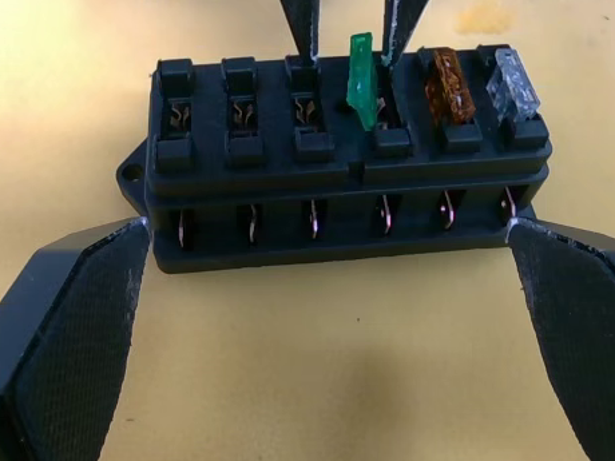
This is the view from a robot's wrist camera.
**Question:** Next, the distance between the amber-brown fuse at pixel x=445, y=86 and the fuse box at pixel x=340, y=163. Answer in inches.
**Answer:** 1.4 inches.

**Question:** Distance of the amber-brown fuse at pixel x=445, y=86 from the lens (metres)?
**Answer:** 0.133 metres.

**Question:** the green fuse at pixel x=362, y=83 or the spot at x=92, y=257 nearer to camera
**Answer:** The spot at x=92, y=257.

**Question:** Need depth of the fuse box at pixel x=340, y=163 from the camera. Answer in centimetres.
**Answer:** 12.6 centimetres.

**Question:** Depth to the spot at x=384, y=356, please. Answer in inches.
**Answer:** 5.3 inches.

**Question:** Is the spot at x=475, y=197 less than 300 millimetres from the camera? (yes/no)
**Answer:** Yes.

